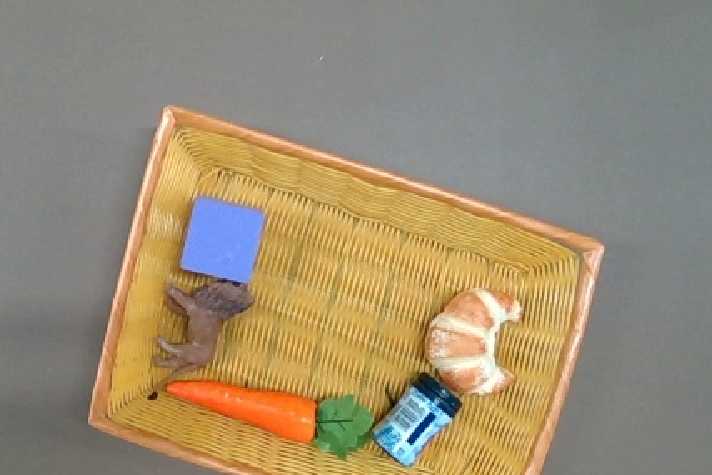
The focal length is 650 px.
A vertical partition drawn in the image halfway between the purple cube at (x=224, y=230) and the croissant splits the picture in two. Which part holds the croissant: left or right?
right
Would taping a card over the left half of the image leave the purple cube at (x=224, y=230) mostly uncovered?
no
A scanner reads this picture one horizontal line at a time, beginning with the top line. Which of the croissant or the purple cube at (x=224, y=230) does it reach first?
the purple cube
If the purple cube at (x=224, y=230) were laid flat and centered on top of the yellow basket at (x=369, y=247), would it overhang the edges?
no
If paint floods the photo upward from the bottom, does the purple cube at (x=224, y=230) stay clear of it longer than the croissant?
yes
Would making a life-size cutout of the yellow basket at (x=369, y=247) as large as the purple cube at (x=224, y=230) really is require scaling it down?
yes
